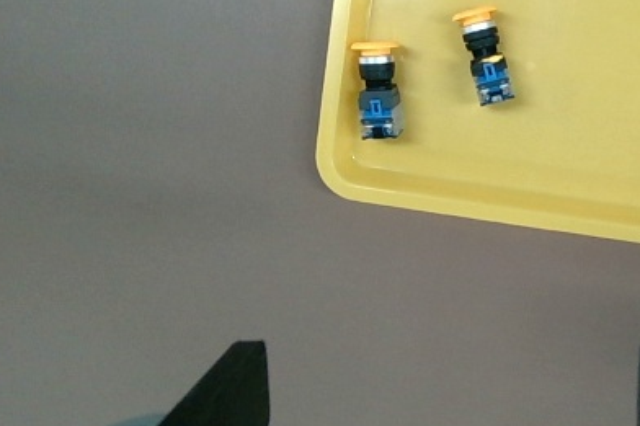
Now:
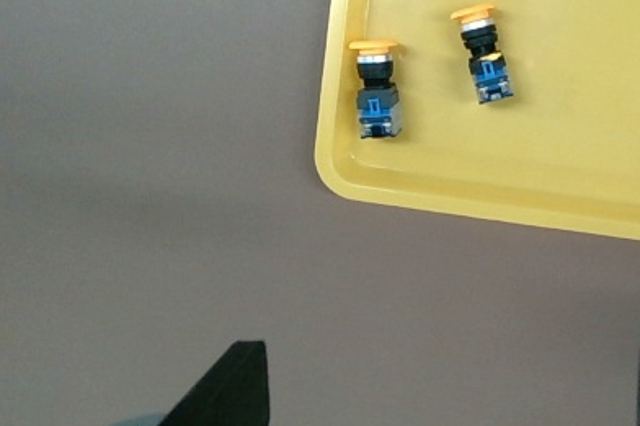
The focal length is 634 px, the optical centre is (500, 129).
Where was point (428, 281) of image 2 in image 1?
[428, 282]
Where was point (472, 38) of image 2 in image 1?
[474, 40]
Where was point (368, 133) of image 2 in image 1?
[369, 133]
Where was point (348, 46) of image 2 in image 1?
[350, 47]
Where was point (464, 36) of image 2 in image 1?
[466, 38]
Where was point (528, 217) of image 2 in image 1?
[528, 219]
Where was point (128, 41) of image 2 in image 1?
[130, 40]
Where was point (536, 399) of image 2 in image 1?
[535, 400]
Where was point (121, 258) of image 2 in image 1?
[122, 257]
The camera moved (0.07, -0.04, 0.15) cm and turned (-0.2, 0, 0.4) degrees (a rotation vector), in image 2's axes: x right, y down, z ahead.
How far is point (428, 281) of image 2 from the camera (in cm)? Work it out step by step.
Match in image 1: (428, 282)
Lens distortion: small
Without the rotation = (428, 282) rotated by (0.2, 0, -0.4) degrees = (429, 280)
Parallax in x = 429 - 428 = 1 px, too small to triangulate
Depth ≈ 56.5 cm
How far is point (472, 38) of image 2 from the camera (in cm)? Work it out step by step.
Match in image 1: (474, 40)
Lens distortion: small
Without the rotation = (474, 40) rotated by (0.2, 0, -0.4) degrees = (473, 38)
Parallax in x = 473 - 472 = 1 px, too small to triangulate
Depth ≈ 50.9 cm
